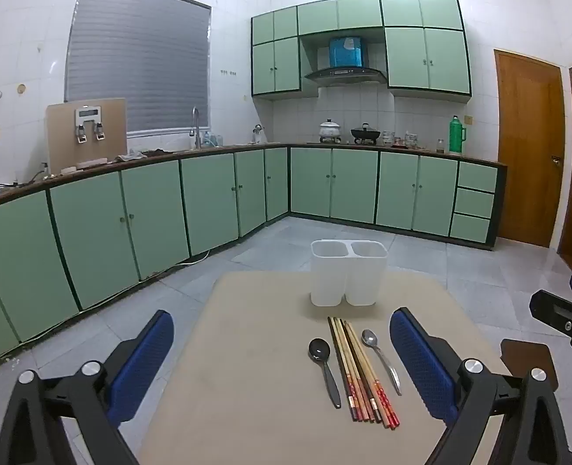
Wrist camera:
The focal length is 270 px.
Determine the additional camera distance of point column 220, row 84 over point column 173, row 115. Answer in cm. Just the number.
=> 36
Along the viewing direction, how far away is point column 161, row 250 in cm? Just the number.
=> 158
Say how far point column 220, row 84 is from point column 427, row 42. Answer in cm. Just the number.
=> 206
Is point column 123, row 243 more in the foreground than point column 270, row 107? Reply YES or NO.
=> YES.
